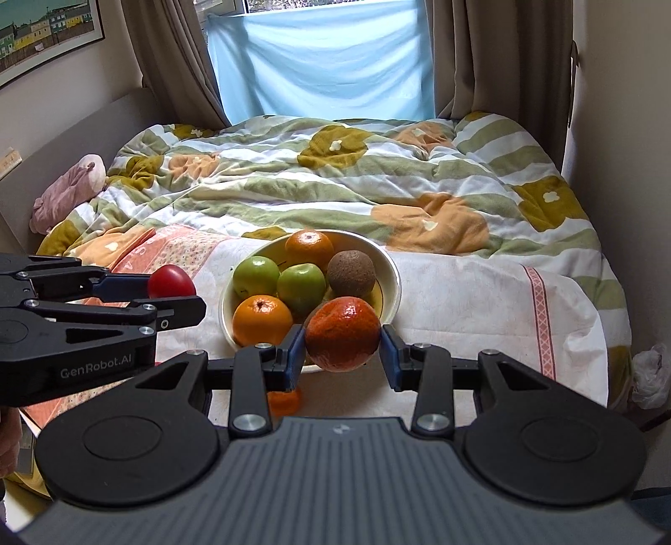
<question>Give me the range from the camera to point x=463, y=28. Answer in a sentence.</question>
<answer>In camera coordinates, point x=463, y=28 has a depth of 842 mm.</answer>
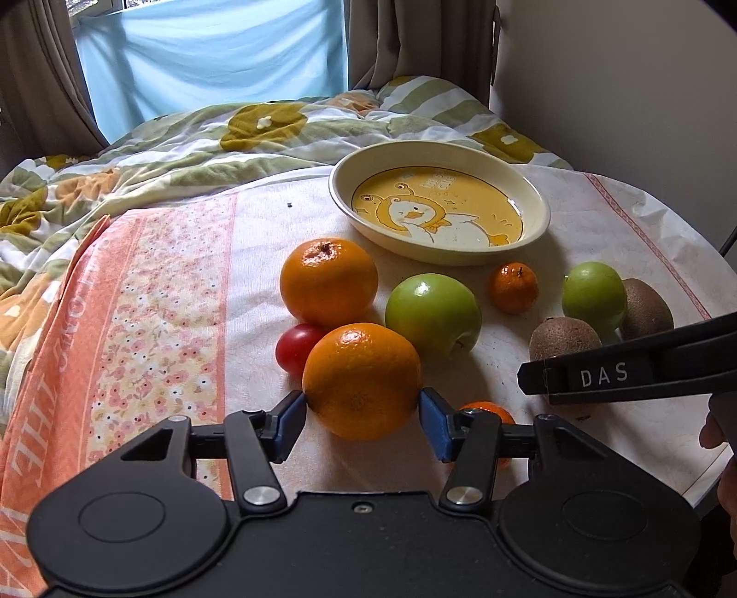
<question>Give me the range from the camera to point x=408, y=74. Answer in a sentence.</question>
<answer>In camera coordinates, point x=408, y=74 has a depth of 1034 mm.</answer>
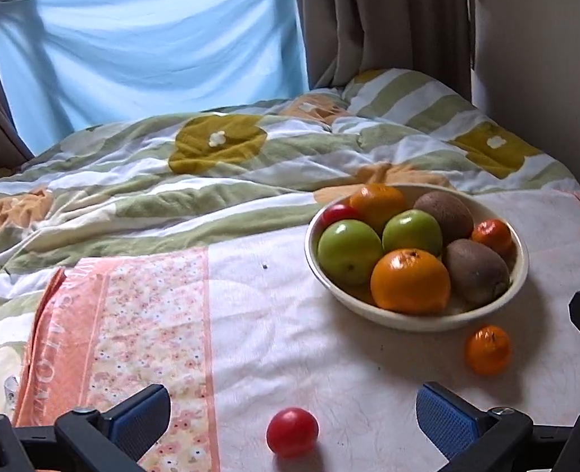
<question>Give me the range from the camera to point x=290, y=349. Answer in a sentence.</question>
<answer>In camera coordinates, point x=290, y=349 has a depth of 320 mm.</answer>
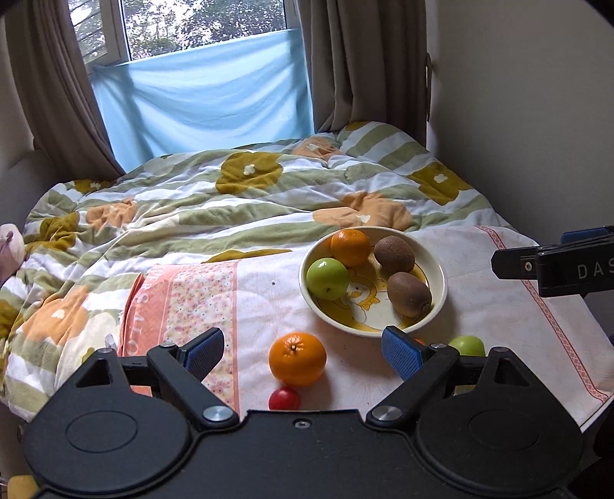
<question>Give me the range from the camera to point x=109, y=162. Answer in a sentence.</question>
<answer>In camera coordinates, point x=109, y=162 has a depth of 1235 mm.</answer>
